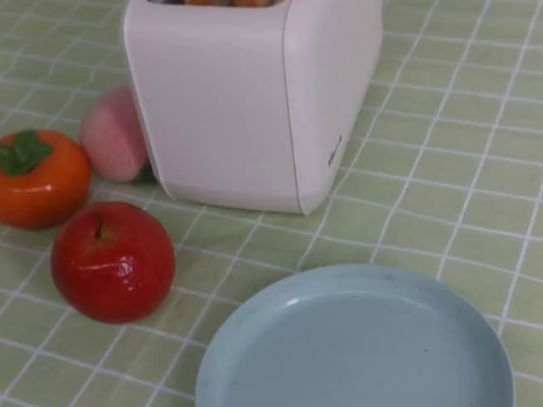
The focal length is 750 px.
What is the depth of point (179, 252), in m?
0.57
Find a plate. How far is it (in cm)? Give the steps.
Location: (356, 397)
Endpoints: (196, 397), (514, 397)
Size in pixels = 514 − 196 = 318 px
True size ≈ 18.7 cm
Depth = focal length × true size / size in pixels = 750 × 18.7 / 318 = 44.1 cm
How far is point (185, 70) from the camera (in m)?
0.48
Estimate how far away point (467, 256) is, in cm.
52.3
